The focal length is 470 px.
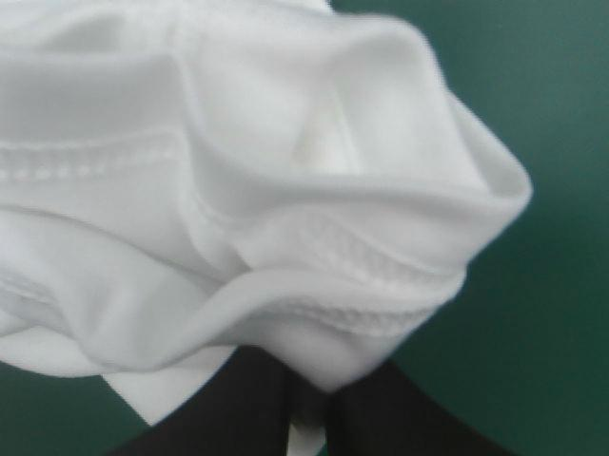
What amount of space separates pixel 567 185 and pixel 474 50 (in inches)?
1.65

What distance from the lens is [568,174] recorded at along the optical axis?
0.384 ft

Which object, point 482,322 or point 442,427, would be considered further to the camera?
point 482,322

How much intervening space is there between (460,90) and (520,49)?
0.051 ft

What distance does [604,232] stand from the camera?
4.84 inches

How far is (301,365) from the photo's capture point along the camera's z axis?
0.297 feet

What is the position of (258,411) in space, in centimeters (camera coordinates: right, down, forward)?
(-0.7, 3.1, 7.0)

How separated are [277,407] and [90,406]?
0.462ft

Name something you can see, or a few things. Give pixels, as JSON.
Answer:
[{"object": "T-shirt", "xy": [267, 190]}]

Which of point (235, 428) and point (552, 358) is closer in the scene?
point (235, 428)

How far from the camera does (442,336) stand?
0.467ft

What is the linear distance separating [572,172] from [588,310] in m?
0.042

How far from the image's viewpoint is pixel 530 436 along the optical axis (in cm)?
14.7

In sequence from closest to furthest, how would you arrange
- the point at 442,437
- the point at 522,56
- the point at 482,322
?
the point at 442,437, the point at 522,56, the point at 482,322

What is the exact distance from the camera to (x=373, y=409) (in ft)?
0.233

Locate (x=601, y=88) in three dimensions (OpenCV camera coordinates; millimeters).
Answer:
(69, -27, 109)

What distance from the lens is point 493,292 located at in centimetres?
13.4

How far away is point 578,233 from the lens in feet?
0.408
